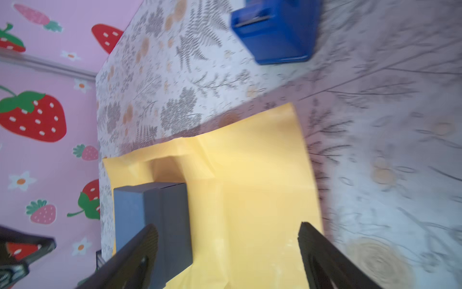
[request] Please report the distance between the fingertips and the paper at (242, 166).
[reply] 11.2 cm.
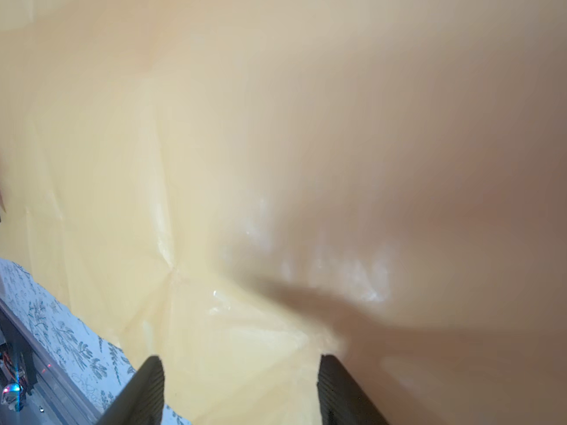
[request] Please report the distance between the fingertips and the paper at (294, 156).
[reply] 6.8 cm.
